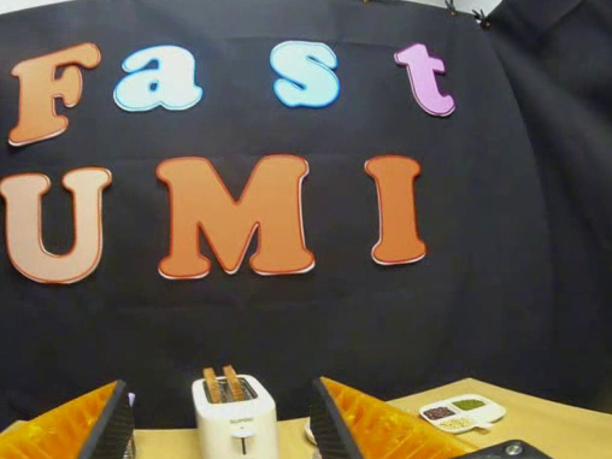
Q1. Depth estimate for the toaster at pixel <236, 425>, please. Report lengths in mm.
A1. 482 mm, roughly.

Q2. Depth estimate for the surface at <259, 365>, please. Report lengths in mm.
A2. 808 mm, roughly.

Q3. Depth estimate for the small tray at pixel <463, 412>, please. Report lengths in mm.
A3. 691 mm, roughly.

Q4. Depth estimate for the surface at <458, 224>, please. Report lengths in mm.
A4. 1048 mm, roughly.

